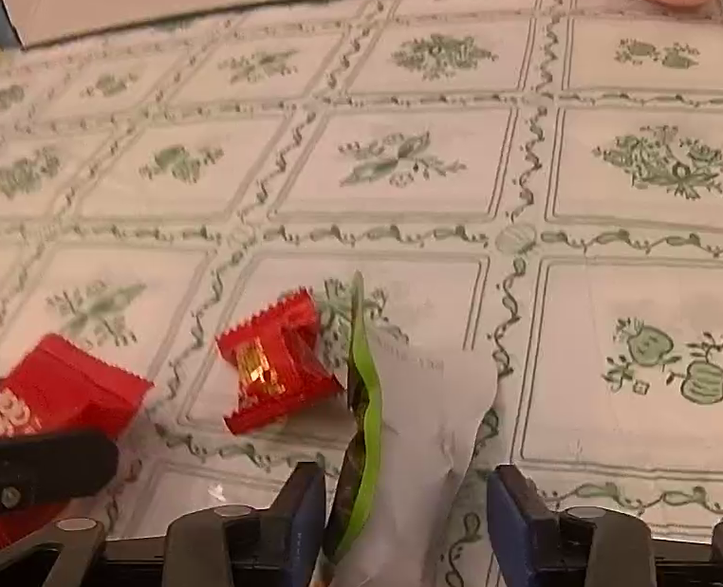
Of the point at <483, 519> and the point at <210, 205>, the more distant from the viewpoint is the point at <210, 205>.
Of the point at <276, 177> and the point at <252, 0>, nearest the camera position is the point at <276, 177>.
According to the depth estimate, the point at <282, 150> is 0.290 meters from the camera.
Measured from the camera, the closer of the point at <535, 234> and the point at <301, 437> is the point at <301, 437>.
